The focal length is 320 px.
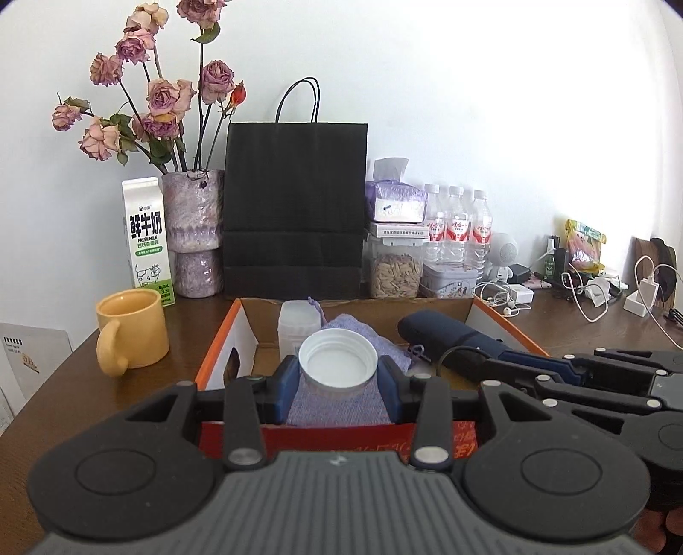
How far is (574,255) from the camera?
0.74 m

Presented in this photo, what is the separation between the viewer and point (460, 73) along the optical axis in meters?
0.59

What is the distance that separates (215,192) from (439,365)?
47.4 centimetres

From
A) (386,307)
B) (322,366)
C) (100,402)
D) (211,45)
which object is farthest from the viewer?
(211,45)

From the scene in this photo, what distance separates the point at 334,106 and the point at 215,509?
2.267 ft

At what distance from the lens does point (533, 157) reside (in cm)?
67.7

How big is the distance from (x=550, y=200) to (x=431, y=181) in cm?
38.1

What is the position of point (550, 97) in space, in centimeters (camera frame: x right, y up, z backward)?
(58.5, 52.1, -62.4)

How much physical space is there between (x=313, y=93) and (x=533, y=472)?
691 millimetres

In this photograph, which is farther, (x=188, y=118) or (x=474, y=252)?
(x=474, y=252)

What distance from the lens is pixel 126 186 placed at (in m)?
0.45

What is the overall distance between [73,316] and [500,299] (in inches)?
42.56

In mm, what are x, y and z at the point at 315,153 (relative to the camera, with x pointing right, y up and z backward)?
(-42, 232, -528)

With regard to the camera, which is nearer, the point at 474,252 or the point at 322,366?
the point at 322,366

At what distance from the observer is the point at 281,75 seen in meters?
0.56

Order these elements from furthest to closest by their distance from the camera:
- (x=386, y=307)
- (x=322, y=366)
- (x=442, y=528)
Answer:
(x=386, y=307) → (x=322, y=366) → (x=442, y=528)

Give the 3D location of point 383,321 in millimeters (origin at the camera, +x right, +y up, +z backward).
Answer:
(60, -49, -425)

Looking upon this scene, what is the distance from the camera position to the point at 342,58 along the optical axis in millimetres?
560

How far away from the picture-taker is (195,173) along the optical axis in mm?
495

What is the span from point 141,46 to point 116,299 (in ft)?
1.24

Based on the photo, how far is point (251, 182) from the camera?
20.91 inches

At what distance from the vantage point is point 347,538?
0.04 metres

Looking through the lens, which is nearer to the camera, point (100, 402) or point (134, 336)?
point (100, 402)
